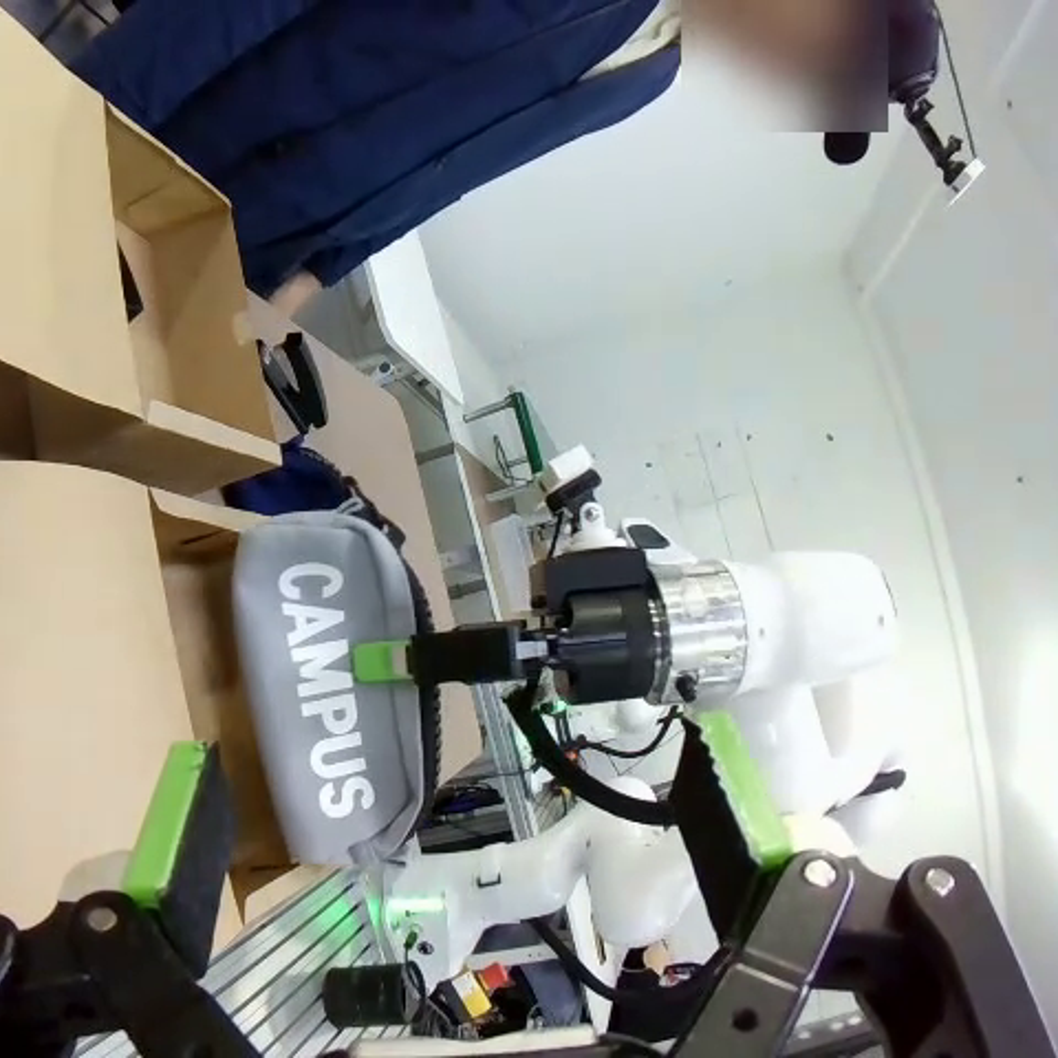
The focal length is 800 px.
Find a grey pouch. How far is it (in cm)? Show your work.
Pixel: (322, 585)
Edge pixels: (318, 512), (362, 862)
Size in pixels = √((362 - 318)² + (862 - 512)²) = 353 px
Physical size ≈ 21.0 cm
Distance from the camera = focal length × physical size / size in pixels = 800 × 21.0 / 353 = 47.6 cm
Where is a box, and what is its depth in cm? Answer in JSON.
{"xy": [34, 177], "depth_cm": 34.3}
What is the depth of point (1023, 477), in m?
2.509
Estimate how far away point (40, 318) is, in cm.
33.7
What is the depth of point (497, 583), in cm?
207.8
